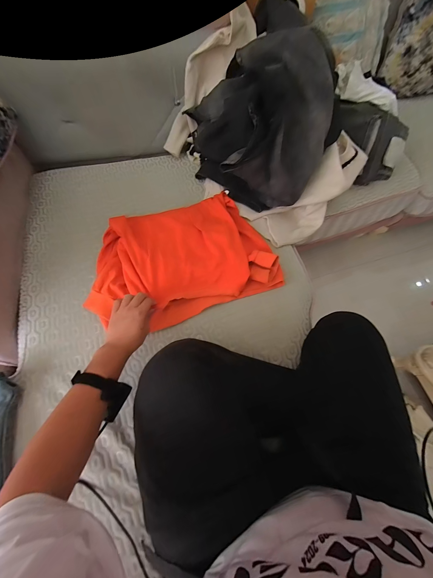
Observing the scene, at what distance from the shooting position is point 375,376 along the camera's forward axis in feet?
1.579

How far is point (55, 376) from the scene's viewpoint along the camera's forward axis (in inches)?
19.32

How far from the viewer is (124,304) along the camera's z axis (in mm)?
480

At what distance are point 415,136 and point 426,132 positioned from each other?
0.045 m

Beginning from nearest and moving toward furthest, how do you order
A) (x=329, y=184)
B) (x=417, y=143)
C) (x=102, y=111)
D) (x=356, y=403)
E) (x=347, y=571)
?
(x=347, y=571)
(x=356, y=403)
(x=329, y=184)
(x=102, y=111)
(x=417, y=143)

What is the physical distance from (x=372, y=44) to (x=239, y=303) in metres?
1.097

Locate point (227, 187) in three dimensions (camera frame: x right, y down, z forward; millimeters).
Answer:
(33, -303, 691)

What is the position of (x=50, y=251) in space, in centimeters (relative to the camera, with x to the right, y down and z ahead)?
(-45.1, -10.1, 62.6)

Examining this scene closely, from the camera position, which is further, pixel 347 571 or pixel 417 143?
pixel 417 143

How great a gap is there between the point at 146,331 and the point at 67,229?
1.373ft

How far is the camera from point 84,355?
0.516m

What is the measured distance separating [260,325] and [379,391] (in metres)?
0.270

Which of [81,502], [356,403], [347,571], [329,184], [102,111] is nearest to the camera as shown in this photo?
[347,571]

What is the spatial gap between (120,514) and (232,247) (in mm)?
582

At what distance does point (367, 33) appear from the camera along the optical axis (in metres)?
0.827

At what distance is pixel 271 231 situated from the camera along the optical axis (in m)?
0.668

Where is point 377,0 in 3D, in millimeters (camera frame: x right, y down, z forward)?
(553, -991, 793)

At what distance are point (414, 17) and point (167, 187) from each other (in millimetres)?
1094

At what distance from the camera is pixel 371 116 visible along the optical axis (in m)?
0.667

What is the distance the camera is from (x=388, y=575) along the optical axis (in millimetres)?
177

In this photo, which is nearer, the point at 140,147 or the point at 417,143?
the point at 140,147

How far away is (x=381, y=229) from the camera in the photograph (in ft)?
3.623

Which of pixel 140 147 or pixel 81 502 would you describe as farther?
pixel 140 147
